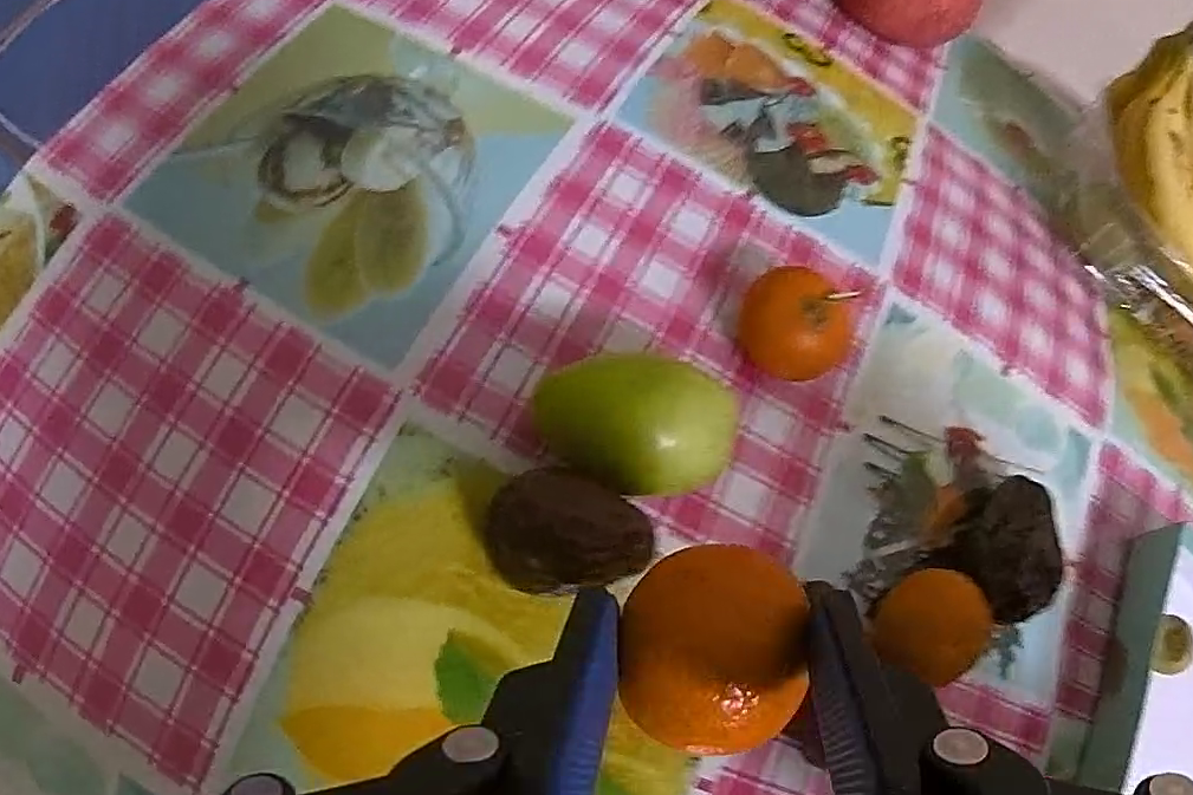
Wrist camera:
### Suppose a leash fixed at the camera lets a toy go as far as the orange at (x=715, y=676) at most. Could the toy get to the green fruit at (x=649, y=424)?
(A) no (B) yes
(A) no

### When adding a border on one side to centre the tangerine at (x=795, y=318), which side is left without a border, left or right?
(A) right (B) left
(B) left

### Would a student be correct in claiming the camera is closer to the orange at (x=715, y=676) than to the tangerine at (x=795, y=318)?
(A) no (B) yes
(B) yes

### Using screen coordinates where y increases downward, is the dy needed to move a cursor from the orange at (x=715, y=676) to the tangerine at (x=795, y=318) positive or negative?
(A) negative (B) positive
(A) negative

### Suppose the picture is drawn on a screen starting at its bottom row. Which shows up first, the orange at (x=715, y=676) or the tangerine at (x=795, y=318)?
(A) the orange (B) the tangerine
(A) the orange

